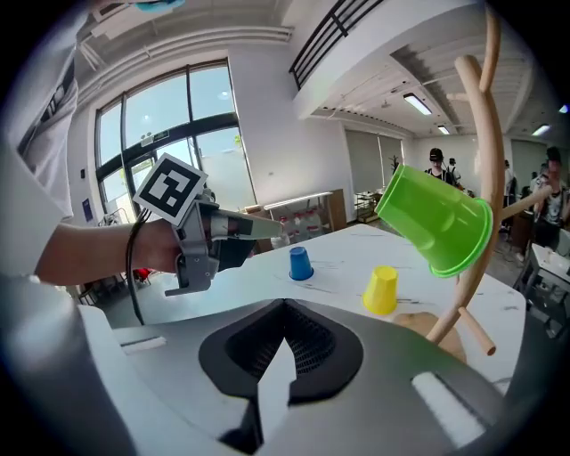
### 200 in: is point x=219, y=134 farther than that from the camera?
no

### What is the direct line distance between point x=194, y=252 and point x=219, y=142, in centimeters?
Somewhere around 309.1 cm.

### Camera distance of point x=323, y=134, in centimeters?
About 263.1 cm from the camera.

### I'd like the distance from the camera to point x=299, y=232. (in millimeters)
2397 mm, roughly.

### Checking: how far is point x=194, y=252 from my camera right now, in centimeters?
Maybe 13.2 cm.

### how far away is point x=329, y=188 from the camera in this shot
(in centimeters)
I'd estimate 303.1 cm.

